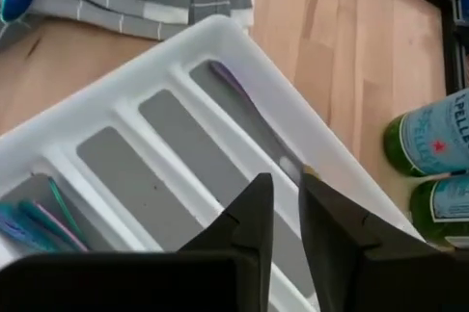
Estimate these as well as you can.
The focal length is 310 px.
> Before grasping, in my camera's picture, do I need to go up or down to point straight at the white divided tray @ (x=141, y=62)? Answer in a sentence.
Go up.
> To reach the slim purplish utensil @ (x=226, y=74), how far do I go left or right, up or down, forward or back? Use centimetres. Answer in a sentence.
Move 4.3 cm left, 0.4 cm up and 23.1 cm forward.
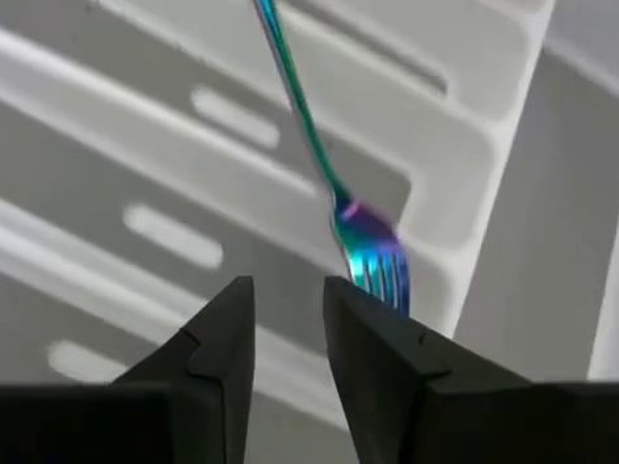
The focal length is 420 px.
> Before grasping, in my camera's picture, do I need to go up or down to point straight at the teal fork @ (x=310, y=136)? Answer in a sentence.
Go up.
